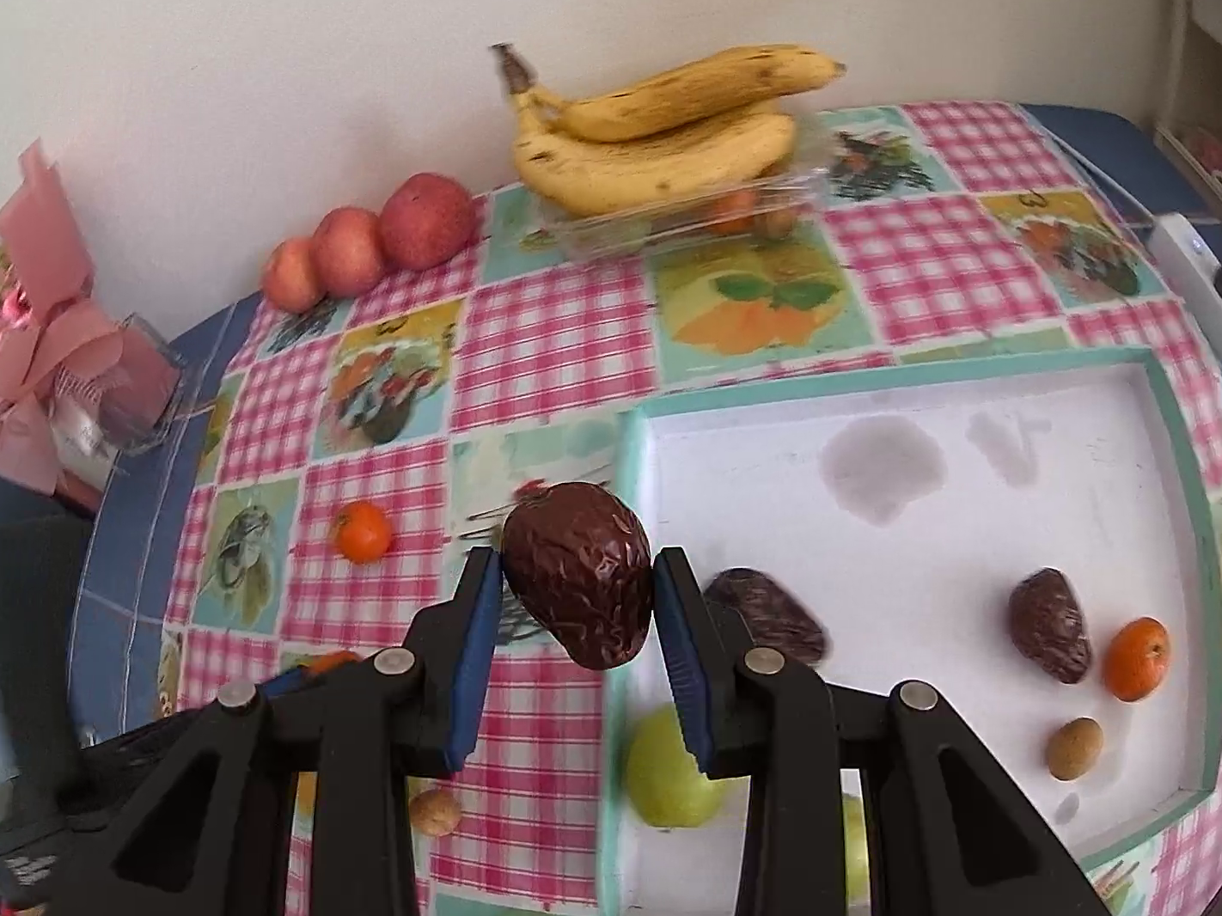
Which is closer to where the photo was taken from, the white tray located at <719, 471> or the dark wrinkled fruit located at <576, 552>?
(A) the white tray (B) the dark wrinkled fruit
(B) the dark wrinkled fruit
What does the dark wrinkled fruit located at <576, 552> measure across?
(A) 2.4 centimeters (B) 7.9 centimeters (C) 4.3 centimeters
(C) 4.3 centimeters
